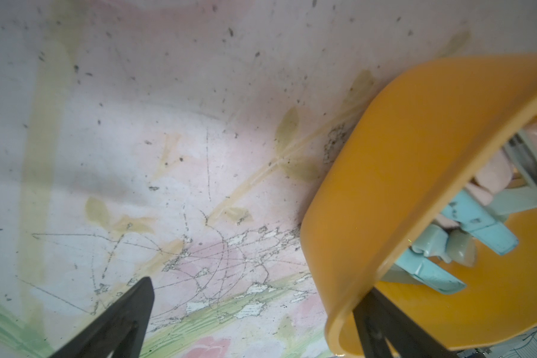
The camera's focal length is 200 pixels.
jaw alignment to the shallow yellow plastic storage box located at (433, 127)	6.4 cm right, 7.0 cm up.
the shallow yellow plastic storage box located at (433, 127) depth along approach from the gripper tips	0.8 cm.
